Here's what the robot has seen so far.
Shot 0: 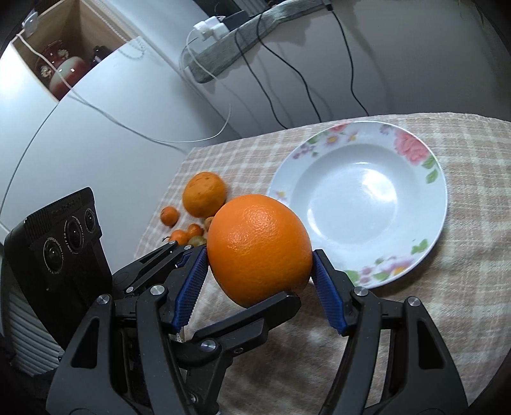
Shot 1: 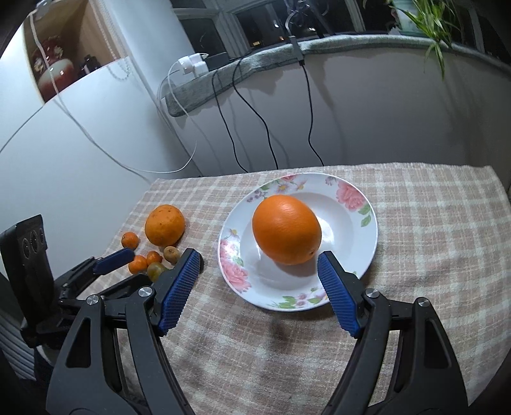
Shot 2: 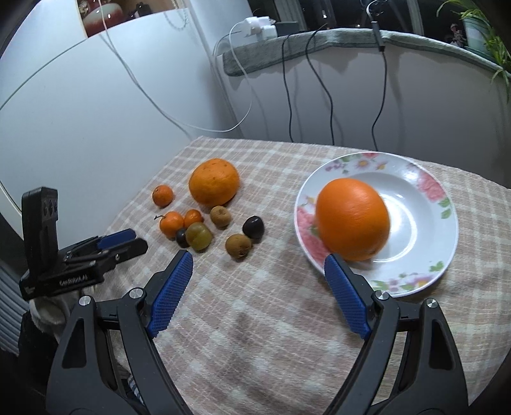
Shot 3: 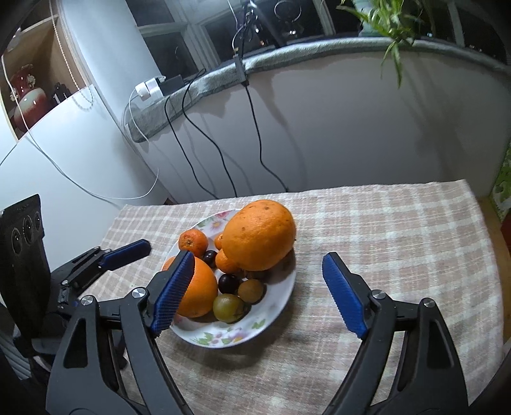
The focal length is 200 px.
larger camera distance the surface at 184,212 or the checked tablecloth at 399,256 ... the surface at 184,212
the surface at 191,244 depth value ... 233 mm
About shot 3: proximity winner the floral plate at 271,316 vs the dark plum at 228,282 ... the floral plate
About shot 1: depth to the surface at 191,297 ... 223 mm
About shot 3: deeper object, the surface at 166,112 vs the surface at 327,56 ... the surface at 166,112
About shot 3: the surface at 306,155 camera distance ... 446 mm
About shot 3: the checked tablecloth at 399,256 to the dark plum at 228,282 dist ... 194 mm
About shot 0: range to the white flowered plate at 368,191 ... 174 mm
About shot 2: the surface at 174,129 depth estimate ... 448 mm
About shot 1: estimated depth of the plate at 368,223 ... 178 mm
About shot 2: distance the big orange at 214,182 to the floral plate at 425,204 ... 259 mm
